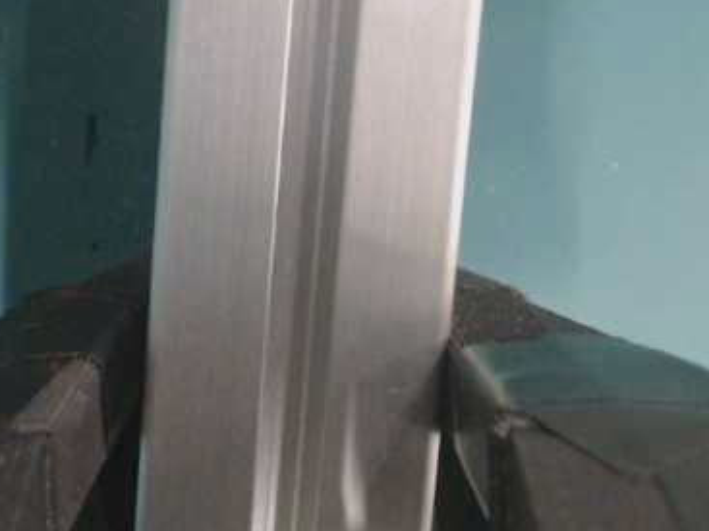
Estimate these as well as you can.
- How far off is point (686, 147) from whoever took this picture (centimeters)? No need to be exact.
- roughly 17 centimeters
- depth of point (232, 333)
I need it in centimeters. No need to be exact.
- roughly 12 centimeters
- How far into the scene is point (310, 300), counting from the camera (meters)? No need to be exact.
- roughly 0.12 meters
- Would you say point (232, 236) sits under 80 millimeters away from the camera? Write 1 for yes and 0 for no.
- 0
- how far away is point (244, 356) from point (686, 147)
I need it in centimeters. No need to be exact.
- roughly 8 centimeters
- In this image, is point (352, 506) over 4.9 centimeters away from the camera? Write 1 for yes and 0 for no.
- 1
